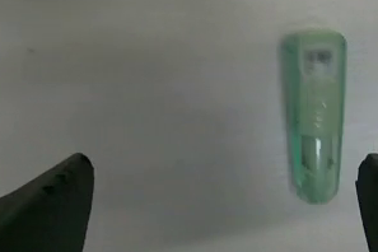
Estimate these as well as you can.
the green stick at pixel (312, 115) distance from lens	24.0 cm
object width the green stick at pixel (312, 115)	2.8 cm
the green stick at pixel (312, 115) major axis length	8.7 cm
